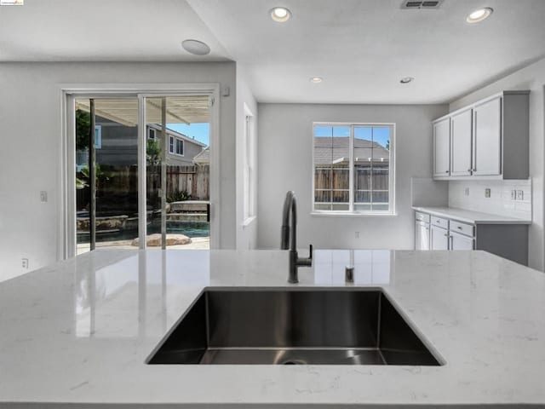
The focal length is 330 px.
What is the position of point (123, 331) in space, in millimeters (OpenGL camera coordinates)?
(-339, -290, -742)

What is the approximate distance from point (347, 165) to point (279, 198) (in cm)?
129

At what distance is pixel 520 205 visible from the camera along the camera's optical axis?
3.65 m

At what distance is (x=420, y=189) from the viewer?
211 inches

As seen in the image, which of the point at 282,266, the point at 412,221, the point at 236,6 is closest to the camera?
the point at 282,266

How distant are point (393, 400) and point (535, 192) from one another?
397 cm

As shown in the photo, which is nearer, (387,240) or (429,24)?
(429,24)

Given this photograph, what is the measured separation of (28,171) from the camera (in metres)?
3.71

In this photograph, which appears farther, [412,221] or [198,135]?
[412,221]

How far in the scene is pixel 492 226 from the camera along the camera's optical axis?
11.4ft

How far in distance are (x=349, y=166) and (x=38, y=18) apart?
4377 mm

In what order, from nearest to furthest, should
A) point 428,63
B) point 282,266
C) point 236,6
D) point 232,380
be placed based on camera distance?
point 232,380, point 282,266, point 236,6, point 428,63

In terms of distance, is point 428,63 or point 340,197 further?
point 340,197

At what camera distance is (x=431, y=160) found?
536 cm

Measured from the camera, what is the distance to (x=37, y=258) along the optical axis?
3.77m

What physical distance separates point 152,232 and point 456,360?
141 inches

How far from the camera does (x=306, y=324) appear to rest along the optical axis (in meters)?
1.09

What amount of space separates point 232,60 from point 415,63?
1953 millimetres

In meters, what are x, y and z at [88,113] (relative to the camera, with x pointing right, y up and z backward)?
(-2.17, 1.07, -3.84)

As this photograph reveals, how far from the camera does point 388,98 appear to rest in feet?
16.2

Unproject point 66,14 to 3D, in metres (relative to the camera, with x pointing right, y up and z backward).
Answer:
(-1.70, 1.57, -2.69)

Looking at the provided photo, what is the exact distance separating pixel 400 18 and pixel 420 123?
3.15 metres

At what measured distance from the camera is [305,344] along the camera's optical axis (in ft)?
3.56
